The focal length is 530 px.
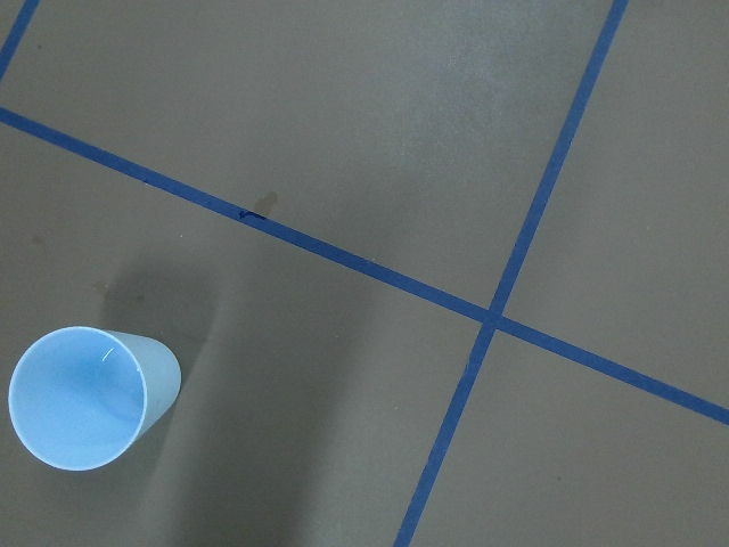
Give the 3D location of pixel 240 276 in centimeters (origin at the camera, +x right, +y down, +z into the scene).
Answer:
(-8.8, 0.3, 37.3)

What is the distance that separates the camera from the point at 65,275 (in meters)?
0.373

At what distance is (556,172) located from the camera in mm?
378

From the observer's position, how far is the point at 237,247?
374 millimetres

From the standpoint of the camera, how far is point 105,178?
14.84 inches

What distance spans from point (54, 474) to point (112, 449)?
0.099 m

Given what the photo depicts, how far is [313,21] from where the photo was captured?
38.5 cm

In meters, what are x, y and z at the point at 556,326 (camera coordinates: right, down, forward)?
(0.136, 0.039, 0.372)

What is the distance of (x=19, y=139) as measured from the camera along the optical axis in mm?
379

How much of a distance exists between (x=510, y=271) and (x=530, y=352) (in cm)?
5.9

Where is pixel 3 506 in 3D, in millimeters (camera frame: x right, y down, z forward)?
(-251, 164, 363)

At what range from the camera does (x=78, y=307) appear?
37.1 cm

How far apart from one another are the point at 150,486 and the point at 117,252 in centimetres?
16.5

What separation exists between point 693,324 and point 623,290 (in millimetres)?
55

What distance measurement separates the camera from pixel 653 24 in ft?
1.267

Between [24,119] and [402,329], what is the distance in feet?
1.027

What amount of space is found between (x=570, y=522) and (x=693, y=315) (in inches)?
6.68

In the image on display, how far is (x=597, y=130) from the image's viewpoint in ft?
1.249
